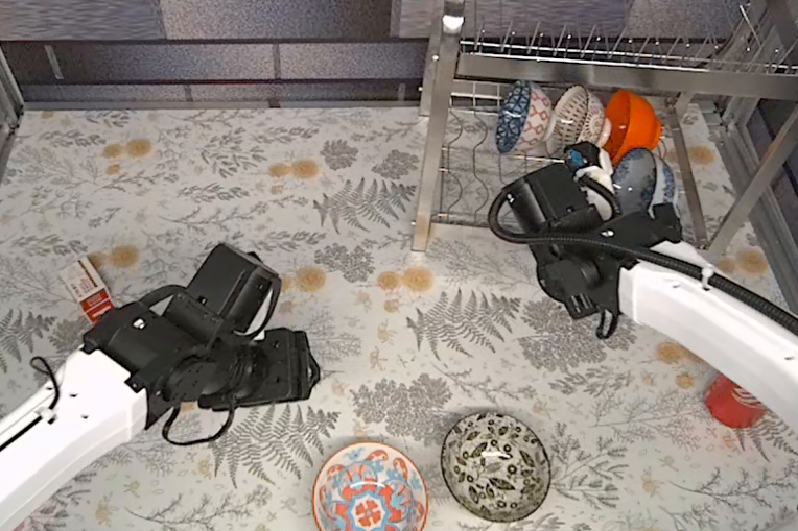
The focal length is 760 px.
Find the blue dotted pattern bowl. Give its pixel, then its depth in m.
(517, 100), 1.159 m
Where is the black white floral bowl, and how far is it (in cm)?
(494, 465), 86.3 cm
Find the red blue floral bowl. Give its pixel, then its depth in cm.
(369, 501), 83.9 cm
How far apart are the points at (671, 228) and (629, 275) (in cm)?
19.7
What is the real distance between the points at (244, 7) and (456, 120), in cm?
37.4
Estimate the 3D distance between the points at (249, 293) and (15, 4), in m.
0.719
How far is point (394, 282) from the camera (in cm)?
103.3
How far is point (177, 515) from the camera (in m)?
0.839
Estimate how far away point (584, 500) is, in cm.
85.0
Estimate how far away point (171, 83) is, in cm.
125.6
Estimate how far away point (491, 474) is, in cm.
85.7
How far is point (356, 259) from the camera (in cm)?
105.5
